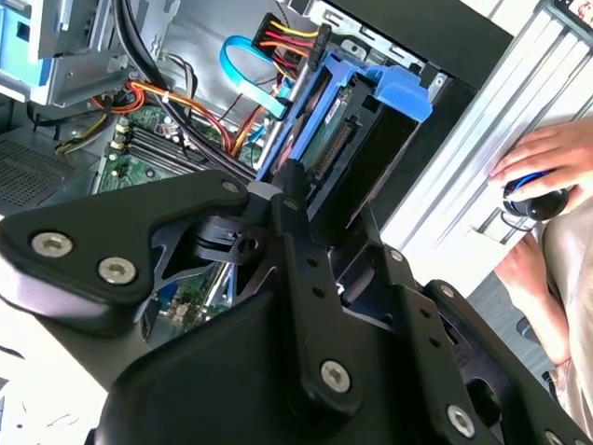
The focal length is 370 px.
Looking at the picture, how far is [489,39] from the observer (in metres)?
0.219

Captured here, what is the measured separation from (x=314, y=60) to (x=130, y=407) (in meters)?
0.203

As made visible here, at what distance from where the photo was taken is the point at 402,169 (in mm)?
259

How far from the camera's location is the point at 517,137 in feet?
1.402

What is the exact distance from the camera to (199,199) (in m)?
0.101

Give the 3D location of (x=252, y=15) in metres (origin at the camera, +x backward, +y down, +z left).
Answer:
(-0.361, -0.205, 0.044)

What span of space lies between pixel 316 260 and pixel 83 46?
27.1 cm

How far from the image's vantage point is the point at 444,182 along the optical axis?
17.80 inches

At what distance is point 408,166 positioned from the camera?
25.7 centimetres

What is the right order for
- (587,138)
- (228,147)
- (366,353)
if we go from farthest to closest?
(587,138) → (228,147) → (366,353)

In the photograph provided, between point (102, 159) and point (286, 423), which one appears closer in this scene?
point (286, 423)

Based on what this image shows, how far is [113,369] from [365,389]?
0.048 m

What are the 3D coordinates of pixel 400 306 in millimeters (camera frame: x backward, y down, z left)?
(-97, 22, -27)

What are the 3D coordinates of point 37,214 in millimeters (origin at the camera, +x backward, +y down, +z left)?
(-71, -2, 51)

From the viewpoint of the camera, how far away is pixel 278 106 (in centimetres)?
21.7

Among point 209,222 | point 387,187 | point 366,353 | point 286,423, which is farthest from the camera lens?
point 387,187

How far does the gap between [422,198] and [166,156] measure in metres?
0.310

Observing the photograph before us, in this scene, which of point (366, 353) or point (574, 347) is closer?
point (366, 353)

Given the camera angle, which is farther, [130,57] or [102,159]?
[102,159]

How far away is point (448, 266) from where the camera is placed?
1.671 ft

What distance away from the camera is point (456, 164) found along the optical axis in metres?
0.441

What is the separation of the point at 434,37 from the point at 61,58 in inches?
9.37

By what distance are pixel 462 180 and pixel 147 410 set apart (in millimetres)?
464
